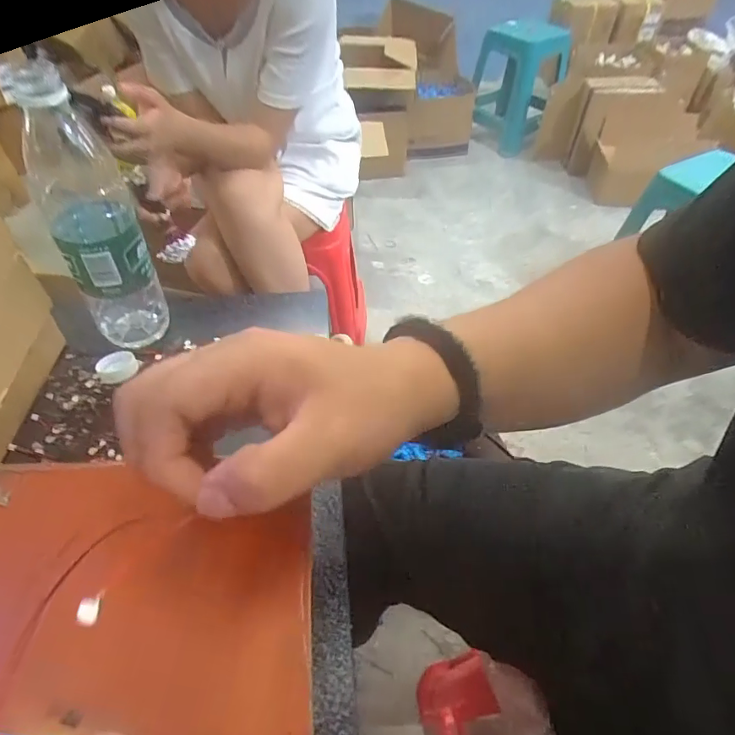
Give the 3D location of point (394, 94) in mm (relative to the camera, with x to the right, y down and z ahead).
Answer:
(93, -959, 1713)

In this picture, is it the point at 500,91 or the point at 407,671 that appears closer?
the point at 407,671

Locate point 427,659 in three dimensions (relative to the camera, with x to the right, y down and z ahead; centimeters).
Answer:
(11.3, 55.5, 90.3)

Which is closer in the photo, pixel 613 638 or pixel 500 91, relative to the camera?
pixel 613 638

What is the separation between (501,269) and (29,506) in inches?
63.80

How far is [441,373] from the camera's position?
23.2 cm

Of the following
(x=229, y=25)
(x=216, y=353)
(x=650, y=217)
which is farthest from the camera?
(x=650, y=217)

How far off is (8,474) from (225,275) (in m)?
0.684

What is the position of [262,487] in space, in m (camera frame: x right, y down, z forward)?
(-0.034, 0.039, 0.156)

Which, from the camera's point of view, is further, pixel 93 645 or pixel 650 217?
pixel 650 217

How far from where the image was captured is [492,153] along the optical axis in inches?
81.33

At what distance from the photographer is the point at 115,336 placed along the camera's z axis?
1.486 ft

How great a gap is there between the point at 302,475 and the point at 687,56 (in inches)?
111.40

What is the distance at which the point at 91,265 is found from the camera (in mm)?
382

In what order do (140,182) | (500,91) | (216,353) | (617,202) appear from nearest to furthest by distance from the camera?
(216,353) → (140,182) → (617,202) → (500,91)

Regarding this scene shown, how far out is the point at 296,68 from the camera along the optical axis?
0.762m

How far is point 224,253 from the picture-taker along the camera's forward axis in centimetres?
84.7

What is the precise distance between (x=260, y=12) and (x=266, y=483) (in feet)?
2.876

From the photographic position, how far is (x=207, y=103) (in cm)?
85.3

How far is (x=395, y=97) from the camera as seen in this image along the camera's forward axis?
5.734 feet

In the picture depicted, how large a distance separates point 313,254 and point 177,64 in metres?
0.407

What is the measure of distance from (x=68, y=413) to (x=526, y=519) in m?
0.415

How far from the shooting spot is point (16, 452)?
1.226 ft
